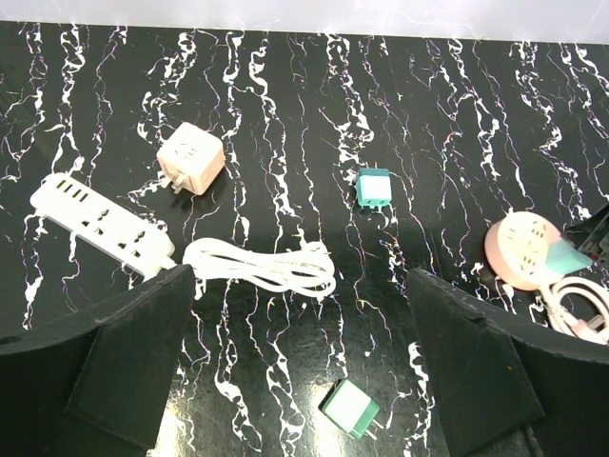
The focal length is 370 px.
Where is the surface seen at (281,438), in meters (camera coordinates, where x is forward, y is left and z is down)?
(0.380, 0.025, 0.213)

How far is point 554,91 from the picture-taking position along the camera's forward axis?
2.074 feet

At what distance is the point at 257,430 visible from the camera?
379 millimetres

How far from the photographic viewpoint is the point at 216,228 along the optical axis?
1.496ft

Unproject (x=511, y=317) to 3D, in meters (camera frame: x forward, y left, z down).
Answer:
(0.097, -0.054, 0.022)

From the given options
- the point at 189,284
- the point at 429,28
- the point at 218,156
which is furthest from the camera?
the point at 429,28

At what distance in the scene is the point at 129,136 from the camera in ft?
1.598

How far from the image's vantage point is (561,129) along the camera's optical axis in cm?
60.1

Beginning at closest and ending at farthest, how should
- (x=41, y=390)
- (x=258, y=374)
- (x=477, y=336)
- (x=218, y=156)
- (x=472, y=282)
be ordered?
(x=41, y=390) → (x=477, y=336) → (x=258, y=374) → (x=218, y=156) → (x=472, y=282)

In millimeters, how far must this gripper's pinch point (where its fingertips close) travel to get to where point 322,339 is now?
293

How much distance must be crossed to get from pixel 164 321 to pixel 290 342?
31.4 cm

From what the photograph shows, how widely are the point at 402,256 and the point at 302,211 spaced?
0.140m

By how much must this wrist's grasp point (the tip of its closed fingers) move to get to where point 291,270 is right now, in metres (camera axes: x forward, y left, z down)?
(0.263, 0.014, 0.024)

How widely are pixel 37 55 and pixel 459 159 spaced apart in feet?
2.037

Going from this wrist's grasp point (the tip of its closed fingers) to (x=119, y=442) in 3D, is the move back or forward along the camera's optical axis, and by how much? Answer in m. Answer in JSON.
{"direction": "back", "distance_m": 0.057}

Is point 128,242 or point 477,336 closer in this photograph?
point 477,336

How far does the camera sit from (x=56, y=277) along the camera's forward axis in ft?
1.339

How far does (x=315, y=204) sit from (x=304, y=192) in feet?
0.072

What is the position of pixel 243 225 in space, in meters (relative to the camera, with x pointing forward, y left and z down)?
(0.462, 0.078, -0.008)

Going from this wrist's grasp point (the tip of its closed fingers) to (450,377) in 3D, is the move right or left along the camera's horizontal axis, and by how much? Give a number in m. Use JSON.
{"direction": "right", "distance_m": 0.044}

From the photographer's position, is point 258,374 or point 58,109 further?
point 58,109

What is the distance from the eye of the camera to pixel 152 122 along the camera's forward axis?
50.0cm

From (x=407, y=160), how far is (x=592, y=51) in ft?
1.566

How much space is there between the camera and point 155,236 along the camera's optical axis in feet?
1.346

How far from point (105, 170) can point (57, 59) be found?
20.1 centimetres

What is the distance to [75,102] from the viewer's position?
1.627 ft

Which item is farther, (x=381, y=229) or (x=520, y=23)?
(x=520, y=23)
